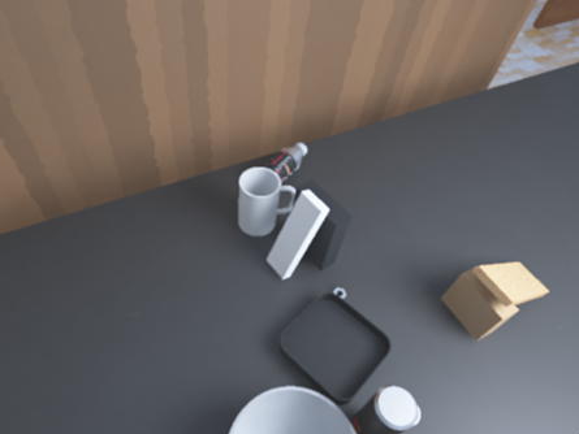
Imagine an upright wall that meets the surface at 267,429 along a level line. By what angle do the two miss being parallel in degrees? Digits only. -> 41
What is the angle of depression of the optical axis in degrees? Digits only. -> 51
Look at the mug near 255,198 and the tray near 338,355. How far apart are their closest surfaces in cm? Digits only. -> 17.0
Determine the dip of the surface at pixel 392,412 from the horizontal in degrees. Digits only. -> 1
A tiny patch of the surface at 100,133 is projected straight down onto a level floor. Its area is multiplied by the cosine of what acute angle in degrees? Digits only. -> 90
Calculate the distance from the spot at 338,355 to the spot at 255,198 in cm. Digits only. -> 29.6
